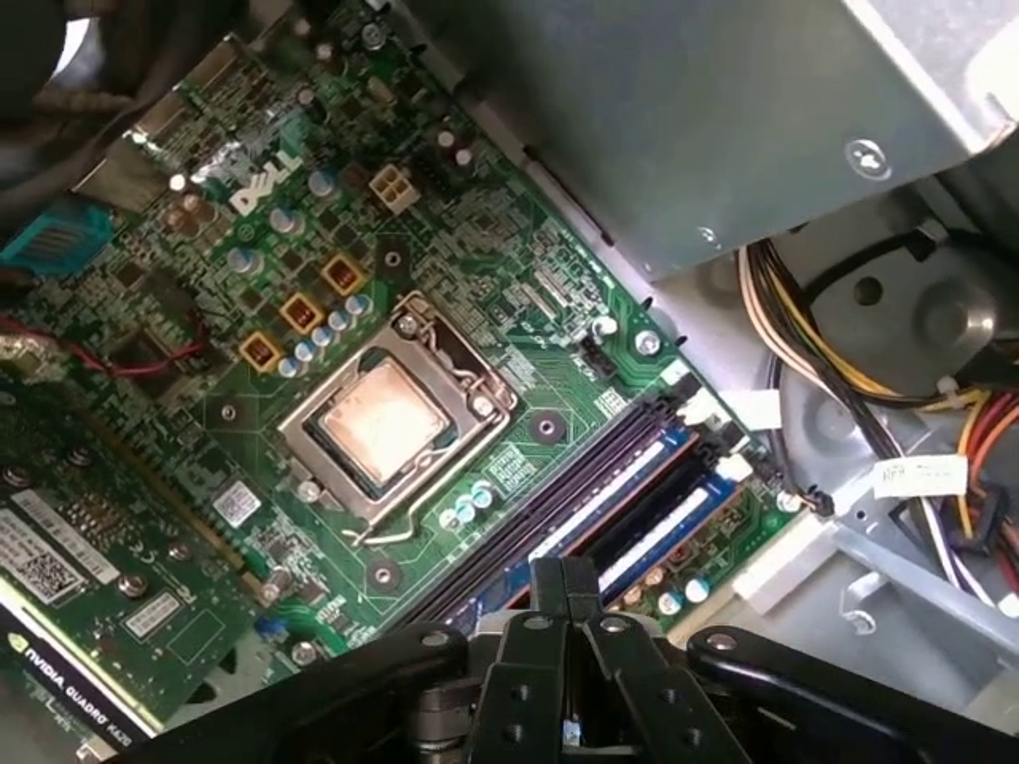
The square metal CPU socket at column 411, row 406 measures 2.6 in across.
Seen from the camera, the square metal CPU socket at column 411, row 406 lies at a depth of 8.0 in.
